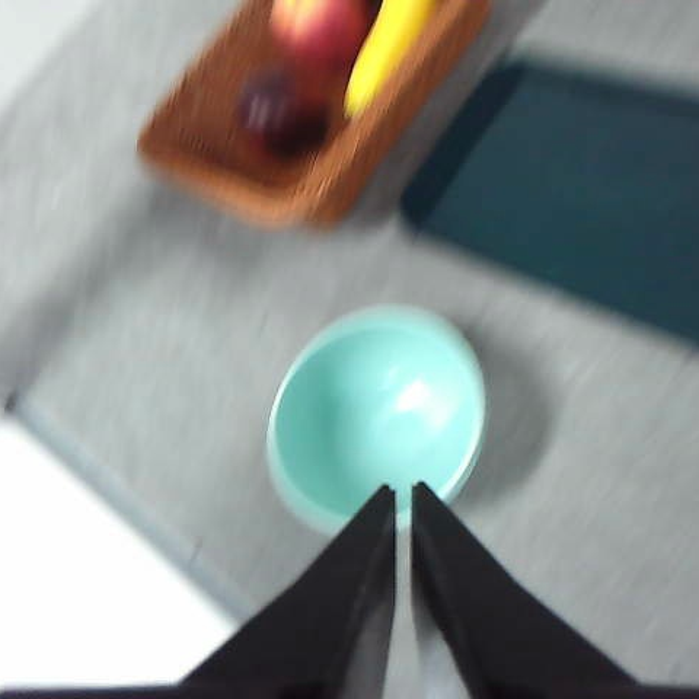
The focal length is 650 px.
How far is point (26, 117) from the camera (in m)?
0.679
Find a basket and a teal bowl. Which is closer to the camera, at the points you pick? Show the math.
Basket: at (192, 141), depth ≈ 52.2 cm
Teal bowl: at (380, 404), depth ≈ 39.4 cm
Comparison: 39.4 < 52.2
Answer: teal bowl
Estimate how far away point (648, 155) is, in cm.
40.0
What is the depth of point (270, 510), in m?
0.401
